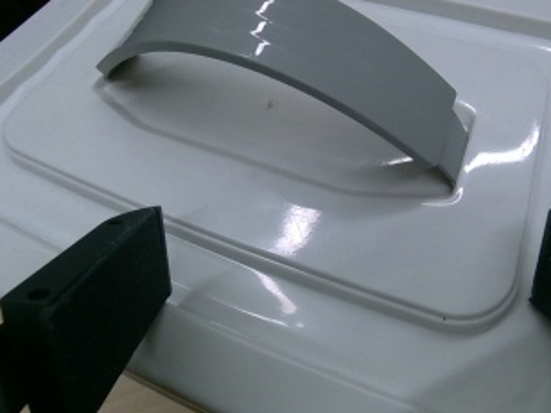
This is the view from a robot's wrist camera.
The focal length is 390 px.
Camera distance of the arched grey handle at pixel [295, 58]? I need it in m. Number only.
0.093
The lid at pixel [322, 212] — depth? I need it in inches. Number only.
4.8
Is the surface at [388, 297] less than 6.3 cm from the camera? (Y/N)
N.
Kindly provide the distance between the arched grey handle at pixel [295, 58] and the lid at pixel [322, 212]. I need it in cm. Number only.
4.9
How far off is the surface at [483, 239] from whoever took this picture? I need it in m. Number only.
0.107
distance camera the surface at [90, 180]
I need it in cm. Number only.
14.3
